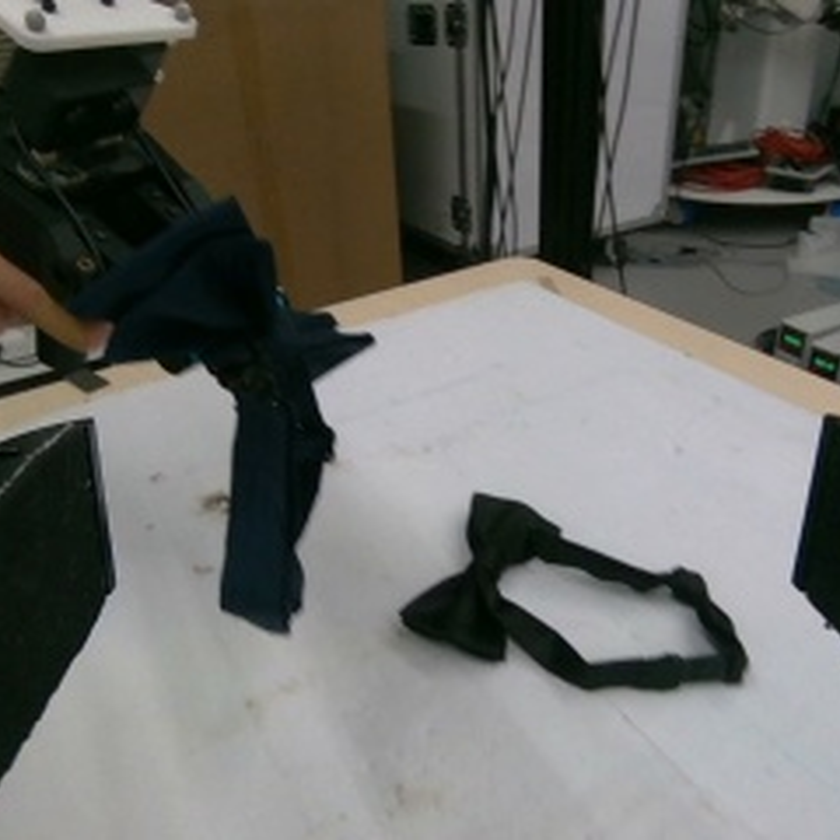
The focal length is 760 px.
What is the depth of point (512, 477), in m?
0.427
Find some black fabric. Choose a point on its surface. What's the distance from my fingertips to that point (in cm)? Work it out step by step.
Where the fingertips would meet: pixel (432, 462), depth ~ 11.2 cm
Black fabric: pixel (460, 614), depth ~ 32.1 cm
Forward = object depth - fingertip depth = 32.1 - 11.2 = 20.9 cm
Right of the fingertips ~ 2.8 cm
Down from the fingertips ~ 7.6 cm
Straight-line distance = sqrt(forward**2 + right**2 + down**2) = sqrt(20.9**2 + 2.8**2 + 7.6**2) = 22.4 cm
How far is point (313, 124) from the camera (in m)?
1.920
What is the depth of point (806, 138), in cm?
262.5
